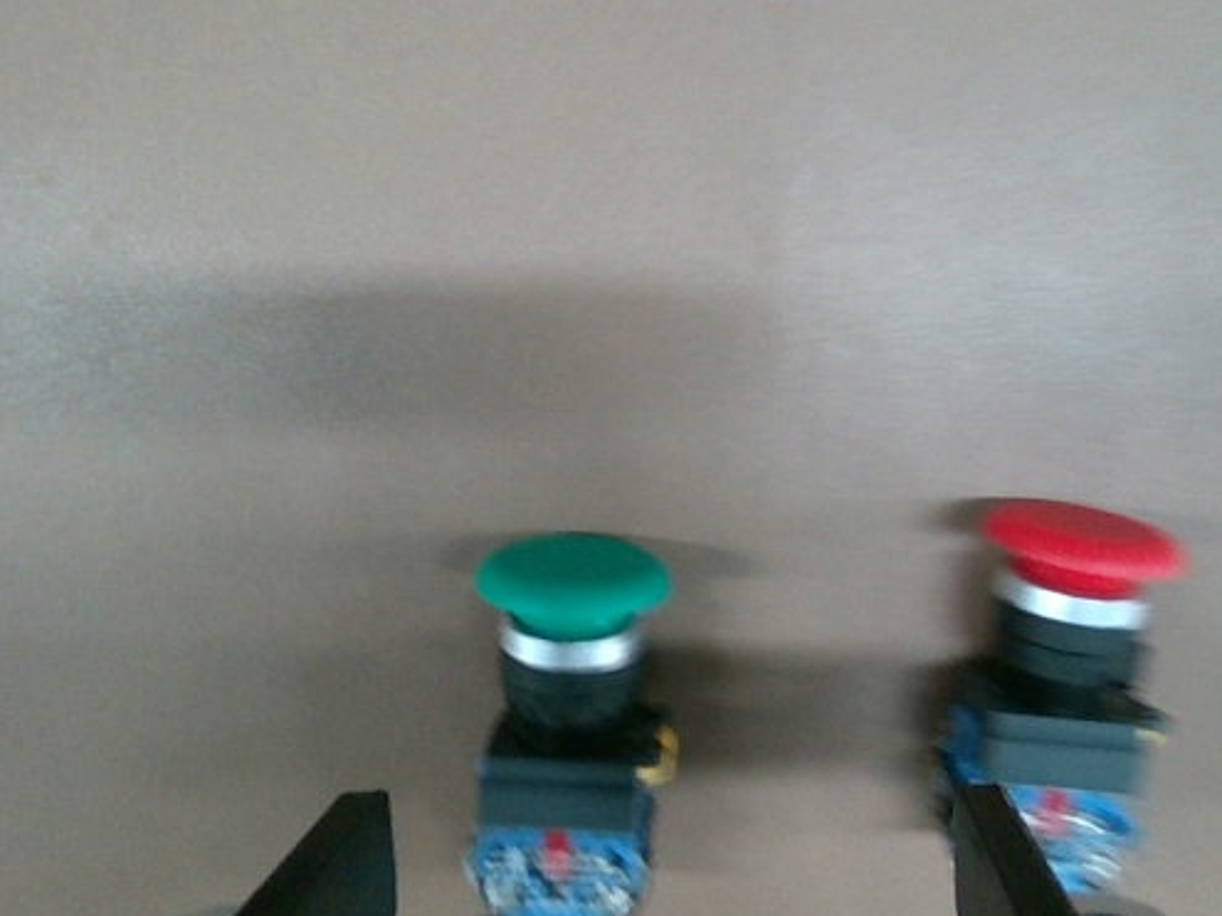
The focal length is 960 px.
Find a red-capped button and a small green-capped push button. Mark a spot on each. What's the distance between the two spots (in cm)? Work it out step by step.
Red-capped button: pixel (1089, 551), depth ~ 18.2 cm
Small green-capped push button: pixel (569, 586), depth ~ 18.4 cm
Gap in the image plane ~ 10.0 cm
Depth gap = 18.4 - 18.2 = 0.2 cm
Straight-line distance = sqrt(gap in the image plane**2 + depth gap**2) = sqrt(10.0**2 + 0.2**2) = 10.0 cm
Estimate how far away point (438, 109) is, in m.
0.197
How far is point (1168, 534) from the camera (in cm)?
21.3
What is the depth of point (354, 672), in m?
0.215
